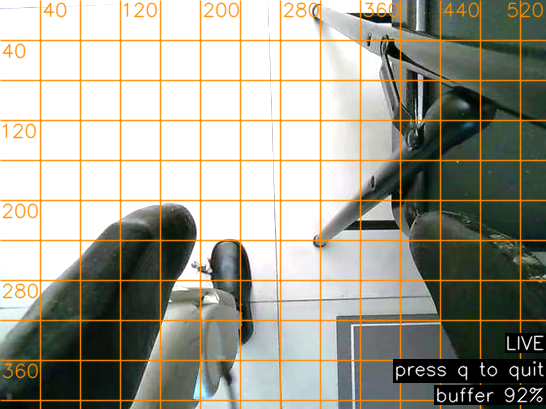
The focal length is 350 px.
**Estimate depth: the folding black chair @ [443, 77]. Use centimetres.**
18.8 cm

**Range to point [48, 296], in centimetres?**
5.9 cm

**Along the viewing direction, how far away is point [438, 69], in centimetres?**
19.1 cm

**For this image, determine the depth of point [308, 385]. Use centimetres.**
66.4 cm

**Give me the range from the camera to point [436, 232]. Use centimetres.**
9.1 cm

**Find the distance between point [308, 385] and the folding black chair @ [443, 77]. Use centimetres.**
63.8 cm

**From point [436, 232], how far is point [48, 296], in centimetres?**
8.8 cm

